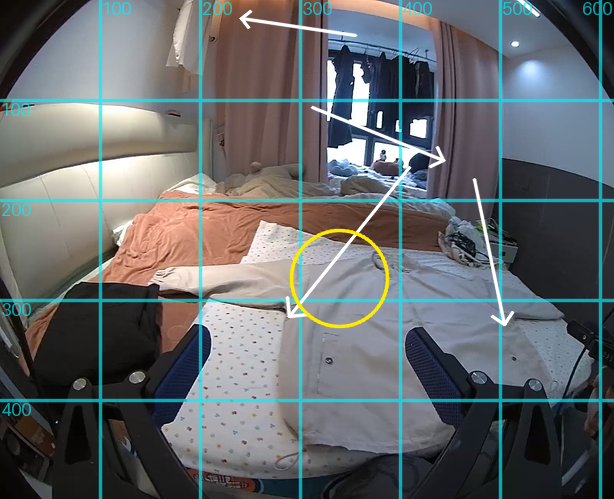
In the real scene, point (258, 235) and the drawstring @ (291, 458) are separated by 761mm, point to point.
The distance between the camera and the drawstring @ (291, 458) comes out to 225mm.
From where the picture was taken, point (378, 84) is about 1634mm away.
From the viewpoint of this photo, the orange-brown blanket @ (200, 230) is 796mm away.
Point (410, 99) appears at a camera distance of 1631mm.
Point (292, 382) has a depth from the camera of 335mm.
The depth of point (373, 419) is 281mm.
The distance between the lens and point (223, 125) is 1514mm.
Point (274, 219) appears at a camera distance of 944mm.
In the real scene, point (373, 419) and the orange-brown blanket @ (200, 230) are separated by 787mm, point to point.
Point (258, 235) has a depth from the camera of 880mm.
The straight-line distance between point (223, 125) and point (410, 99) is 1661mm.
